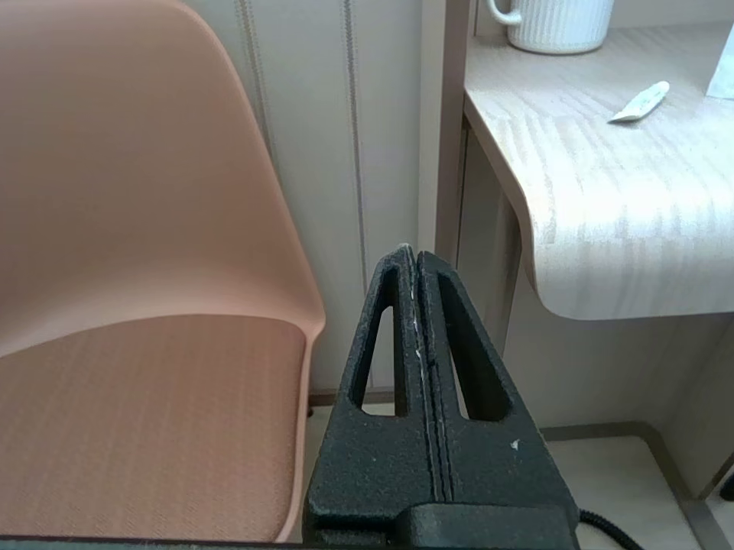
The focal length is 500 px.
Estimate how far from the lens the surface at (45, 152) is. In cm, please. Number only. 51.4
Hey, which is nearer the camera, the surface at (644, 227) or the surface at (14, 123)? surface at (644, 227)
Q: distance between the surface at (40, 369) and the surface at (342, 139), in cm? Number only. 43.8
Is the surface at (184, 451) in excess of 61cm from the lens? No.
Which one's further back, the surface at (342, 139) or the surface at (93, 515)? surface at (342, 139)
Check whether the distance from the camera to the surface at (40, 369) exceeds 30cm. Yes.
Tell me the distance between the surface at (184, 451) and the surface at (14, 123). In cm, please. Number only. 36.7
